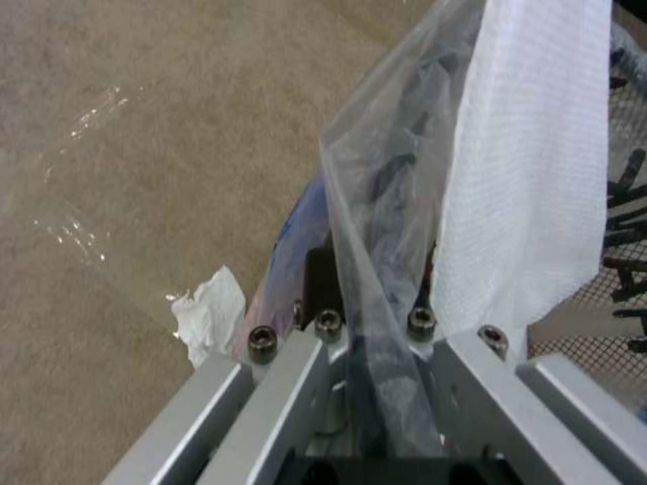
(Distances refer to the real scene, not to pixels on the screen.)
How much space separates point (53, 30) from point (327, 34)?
1.639 feet

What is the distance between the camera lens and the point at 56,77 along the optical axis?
1.731 feet

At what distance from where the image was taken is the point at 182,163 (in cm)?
51.8

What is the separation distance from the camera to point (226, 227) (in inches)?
19.33

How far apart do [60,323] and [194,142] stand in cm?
26.4

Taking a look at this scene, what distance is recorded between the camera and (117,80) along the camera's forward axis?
550 mm

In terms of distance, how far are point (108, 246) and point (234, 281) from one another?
0.174m

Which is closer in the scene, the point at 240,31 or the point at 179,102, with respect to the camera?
the point at 179,102

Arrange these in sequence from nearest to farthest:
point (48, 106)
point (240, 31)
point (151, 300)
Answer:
1. point (151, 300)
2. point (48, 106)
3. point (240, 31)

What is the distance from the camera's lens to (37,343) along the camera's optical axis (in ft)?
1.266

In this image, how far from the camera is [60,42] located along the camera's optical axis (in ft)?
1.817

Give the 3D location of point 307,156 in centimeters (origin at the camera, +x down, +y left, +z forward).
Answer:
(-11.0, 2.6, 57.5)

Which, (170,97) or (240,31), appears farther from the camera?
(240,31)

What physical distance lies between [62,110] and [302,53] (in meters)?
0.420

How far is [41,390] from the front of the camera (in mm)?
370

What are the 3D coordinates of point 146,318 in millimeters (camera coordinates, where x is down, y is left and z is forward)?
(75, 226, 420)

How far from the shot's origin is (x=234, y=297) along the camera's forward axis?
44.8cm
